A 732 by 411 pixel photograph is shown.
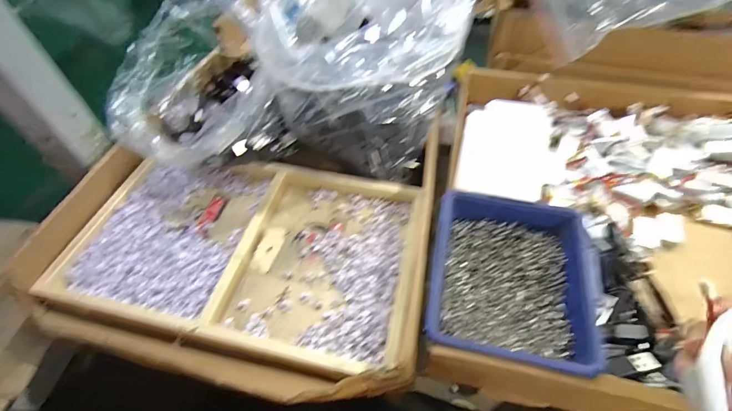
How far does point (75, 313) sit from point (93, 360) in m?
0.266

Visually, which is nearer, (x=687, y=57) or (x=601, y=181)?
(x=601, y=181)

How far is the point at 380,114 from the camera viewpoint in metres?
0.358

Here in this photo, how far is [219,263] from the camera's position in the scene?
340 mm

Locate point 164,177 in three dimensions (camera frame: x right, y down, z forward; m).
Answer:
(-0.234, -0.033, 0.409)

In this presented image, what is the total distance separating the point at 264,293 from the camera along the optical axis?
33.0 centimetres

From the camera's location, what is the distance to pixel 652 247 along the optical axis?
35.0 centimetres

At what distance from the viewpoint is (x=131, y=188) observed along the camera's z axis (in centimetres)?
39.3

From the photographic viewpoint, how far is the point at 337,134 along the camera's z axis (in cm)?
37.5

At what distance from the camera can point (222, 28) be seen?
55.5cm

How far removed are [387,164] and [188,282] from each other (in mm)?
227

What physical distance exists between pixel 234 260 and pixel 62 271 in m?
0.163

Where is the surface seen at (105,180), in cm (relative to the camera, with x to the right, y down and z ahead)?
(-27.8, -2.6, 37.7)

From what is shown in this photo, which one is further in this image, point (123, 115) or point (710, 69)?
point (710, 69)

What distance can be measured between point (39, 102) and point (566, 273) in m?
0.475

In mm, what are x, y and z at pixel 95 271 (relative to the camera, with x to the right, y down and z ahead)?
(-255, 62, 331)

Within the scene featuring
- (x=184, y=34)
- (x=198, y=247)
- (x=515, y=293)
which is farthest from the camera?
(x=184, y=34)

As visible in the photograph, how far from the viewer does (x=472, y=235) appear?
1.075 ft

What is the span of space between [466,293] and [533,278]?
0.202 ft

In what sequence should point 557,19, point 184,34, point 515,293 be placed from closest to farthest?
point 515,293, point 557,19, point 184,34

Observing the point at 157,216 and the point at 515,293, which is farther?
the point at 157,216

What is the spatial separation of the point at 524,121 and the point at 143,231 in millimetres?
454

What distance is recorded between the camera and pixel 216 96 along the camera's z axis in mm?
480
